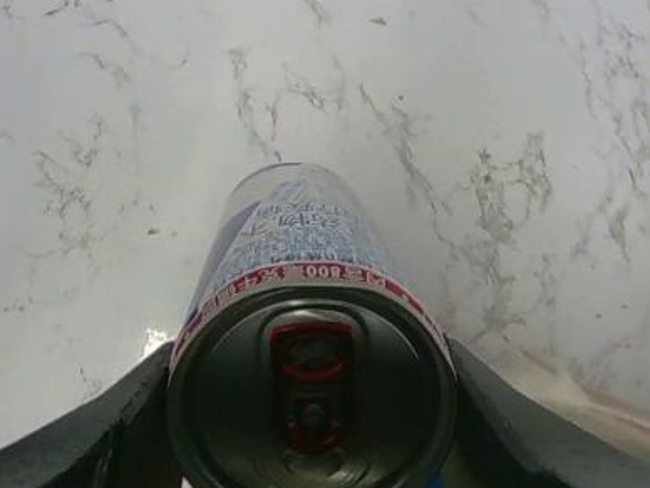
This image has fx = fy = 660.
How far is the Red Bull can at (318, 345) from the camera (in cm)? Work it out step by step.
True size ≈ 4.9 cm
Opposite edges: (172, 437), (408, 290)
Size in pixels = √((408 - 172)² + (437 - 290)²) = 278 px
Depth = focal length × true size / size in pixels = 660 × 4.9 / 278 = 11.6 cm
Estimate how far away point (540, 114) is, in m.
0.511
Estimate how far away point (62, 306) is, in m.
0.459
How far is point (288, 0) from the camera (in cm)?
49.6
